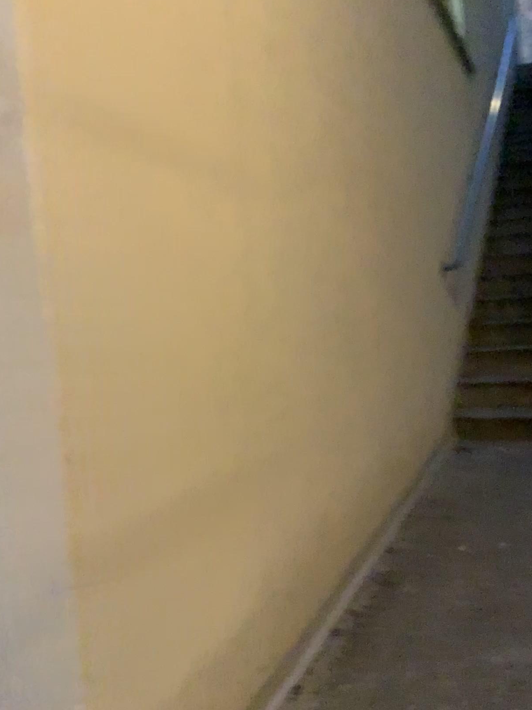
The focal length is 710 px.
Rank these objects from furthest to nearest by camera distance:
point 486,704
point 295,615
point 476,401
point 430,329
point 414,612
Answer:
point 476,401 > point 430,329 > point 414,612 > point 295,615 > point 486,704

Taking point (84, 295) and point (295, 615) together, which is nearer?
point (84, 295)

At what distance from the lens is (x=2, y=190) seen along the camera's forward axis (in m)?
1.06

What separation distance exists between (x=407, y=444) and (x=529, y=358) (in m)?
2.06

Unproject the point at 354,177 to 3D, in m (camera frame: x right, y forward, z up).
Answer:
(0.31, 2.47, 0.62)

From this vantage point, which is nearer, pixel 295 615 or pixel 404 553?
pixel 295 615

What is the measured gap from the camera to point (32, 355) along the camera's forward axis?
106cm

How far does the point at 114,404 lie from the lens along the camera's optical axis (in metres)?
1.16

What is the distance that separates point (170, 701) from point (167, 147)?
1.01 metres

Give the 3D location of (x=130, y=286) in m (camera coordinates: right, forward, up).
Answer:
(-0.23, 1.21, 0.12)

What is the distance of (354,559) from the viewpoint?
7.55 feet

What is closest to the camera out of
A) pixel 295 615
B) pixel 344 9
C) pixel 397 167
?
pixel 295 615

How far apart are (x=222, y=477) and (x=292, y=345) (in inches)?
20.1

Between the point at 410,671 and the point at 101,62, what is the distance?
1.51 metres

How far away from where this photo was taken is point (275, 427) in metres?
1.76

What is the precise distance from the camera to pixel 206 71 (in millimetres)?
1508

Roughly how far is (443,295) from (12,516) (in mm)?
3452

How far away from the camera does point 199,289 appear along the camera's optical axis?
4.71 ft

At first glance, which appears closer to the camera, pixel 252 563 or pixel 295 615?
pixel 252 563

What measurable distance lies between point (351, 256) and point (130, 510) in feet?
4.75

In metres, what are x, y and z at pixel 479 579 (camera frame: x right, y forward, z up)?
(0.66, 2.19, -0.69)

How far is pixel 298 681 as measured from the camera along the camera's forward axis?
173 centimetres

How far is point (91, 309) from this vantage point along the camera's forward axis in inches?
44.1
